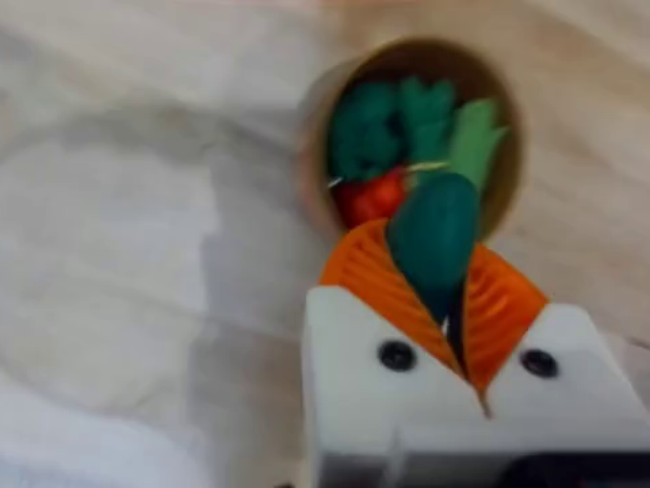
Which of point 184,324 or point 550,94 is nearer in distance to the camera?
point 184,324

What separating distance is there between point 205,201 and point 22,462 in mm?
227

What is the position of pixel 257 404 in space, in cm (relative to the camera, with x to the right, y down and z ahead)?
(-5.3, 12.6, 38.2)

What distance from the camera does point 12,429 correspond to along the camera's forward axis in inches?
13.08

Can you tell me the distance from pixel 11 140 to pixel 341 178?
23.8cm

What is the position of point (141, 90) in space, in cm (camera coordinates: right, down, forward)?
(-13.9, -11.6, 36.5)

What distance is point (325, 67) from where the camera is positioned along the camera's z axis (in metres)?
0.40

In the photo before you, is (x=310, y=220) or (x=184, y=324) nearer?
(x=184, y=324)

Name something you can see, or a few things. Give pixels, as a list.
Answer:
- vegetable (434, 233)

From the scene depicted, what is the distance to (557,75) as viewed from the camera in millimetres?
464

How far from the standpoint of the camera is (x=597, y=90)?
475 millimetres

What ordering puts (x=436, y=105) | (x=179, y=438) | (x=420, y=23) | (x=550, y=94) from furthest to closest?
1. (x=550, y=94)
2. (x=420, y=23)
3. (x=179, y=438)
4. (x=436, y=105)

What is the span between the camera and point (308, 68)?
1.311 ft

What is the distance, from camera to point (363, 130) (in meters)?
0.33

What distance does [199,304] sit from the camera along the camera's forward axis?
0.37m

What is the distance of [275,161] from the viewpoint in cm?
39.1

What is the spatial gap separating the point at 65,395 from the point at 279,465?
0.17 m

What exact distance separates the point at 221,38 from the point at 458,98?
0.19 meters
